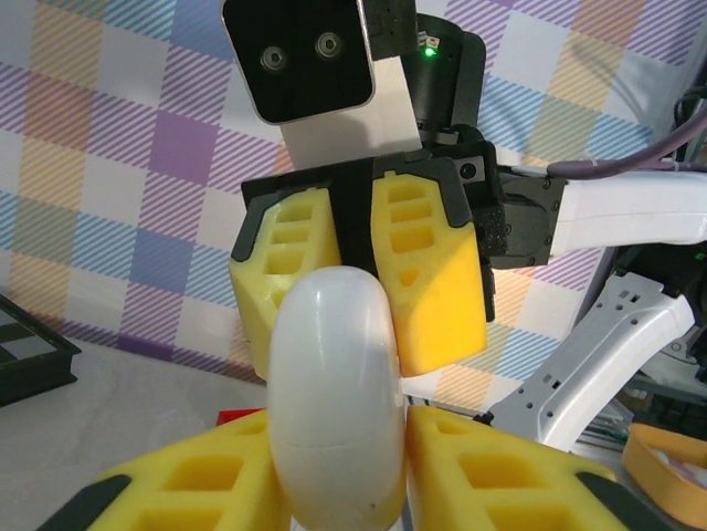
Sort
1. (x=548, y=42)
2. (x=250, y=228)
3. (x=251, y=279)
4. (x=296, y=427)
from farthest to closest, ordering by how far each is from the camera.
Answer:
(x=548, y=42) > (x=250, y=228) > (x=251, y=279) > (x=296, y=427)

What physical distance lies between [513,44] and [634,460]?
0.638 metres

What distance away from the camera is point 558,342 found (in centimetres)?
72.5

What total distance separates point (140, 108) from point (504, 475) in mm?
679

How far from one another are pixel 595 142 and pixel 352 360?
0.721 meters

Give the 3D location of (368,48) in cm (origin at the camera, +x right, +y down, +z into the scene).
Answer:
(0.7, -6.8, 13.5)

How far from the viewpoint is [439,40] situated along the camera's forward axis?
0.689ft

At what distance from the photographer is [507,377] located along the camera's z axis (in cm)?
73.7

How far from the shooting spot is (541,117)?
2.087 ft

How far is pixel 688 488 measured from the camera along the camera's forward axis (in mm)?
564

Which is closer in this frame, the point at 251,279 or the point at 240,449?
the point at 240,449

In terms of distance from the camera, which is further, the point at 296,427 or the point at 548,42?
the point at 548,42

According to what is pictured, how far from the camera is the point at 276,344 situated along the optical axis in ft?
0.236

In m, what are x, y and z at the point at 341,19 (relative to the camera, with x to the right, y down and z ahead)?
(-0.002, -0.074, 0.129)

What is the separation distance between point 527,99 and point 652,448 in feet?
1.906

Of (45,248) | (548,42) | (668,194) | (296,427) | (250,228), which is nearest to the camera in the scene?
(296,427)

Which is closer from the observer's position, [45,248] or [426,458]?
[426,458]

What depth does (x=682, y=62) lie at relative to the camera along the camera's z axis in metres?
0.626

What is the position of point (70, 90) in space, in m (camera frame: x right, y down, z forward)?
(-0.387, -0.246, 0.599)

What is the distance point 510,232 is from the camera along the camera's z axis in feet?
0.795

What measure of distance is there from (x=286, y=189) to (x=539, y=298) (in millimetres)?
650

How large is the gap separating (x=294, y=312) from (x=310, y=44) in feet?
0.319

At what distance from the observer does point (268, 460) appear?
0.068 metres
